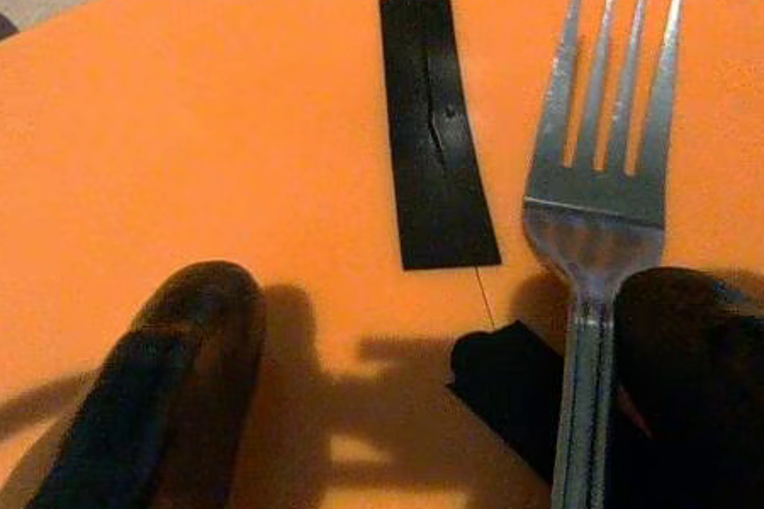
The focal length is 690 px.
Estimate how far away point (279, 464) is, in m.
0.10
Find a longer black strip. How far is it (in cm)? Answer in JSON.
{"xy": [445, 224], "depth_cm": 11.9}
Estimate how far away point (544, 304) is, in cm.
11.1
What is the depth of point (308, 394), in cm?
10.6
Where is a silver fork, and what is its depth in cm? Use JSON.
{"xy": [593, 223], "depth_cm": 11.3}
